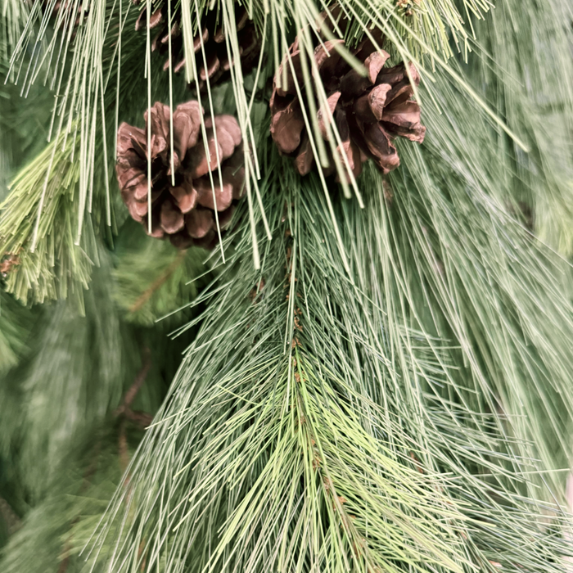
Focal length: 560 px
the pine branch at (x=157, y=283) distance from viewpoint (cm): 29
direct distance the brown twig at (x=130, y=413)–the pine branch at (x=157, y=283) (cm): 10
